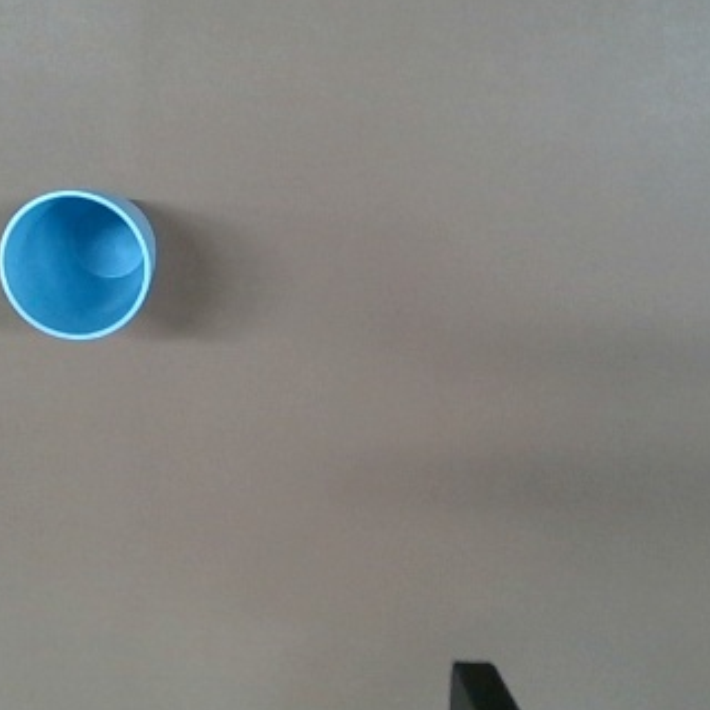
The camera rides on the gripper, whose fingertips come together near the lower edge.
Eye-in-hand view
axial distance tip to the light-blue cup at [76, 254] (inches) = 15.2
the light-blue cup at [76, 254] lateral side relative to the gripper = left
